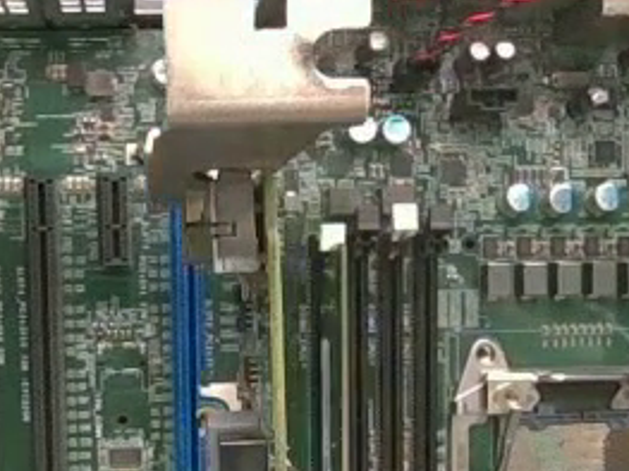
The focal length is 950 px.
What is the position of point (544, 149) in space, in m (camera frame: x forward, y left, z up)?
(0.294, -0.066, 0.024)

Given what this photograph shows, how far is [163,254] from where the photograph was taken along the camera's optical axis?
271mm

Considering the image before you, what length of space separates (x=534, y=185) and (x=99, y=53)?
13.2cm

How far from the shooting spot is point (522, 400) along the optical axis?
28.1 cm

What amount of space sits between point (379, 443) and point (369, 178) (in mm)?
78

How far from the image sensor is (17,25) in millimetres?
264

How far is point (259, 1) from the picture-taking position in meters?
0.259

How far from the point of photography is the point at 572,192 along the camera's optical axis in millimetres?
294

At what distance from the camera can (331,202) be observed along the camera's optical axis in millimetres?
276

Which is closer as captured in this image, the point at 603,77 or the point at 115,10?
the point at 115,10

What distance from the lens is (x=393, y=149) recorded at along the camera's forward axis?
285 millimetres

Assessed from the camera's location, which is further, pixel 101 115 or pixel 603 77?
pixel 603 77

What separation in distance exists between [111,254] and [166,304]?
0.023 m

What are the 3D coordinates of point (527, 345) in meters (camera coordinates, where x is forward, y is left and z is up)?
(0.289, -0.062, -0.033)

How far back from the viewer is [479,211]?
0.289 meters

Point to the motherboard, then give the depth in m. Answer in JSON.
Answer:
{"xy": [89, 374], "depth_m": 0.264}

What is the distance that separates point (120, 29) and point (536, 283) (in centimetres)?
14.0
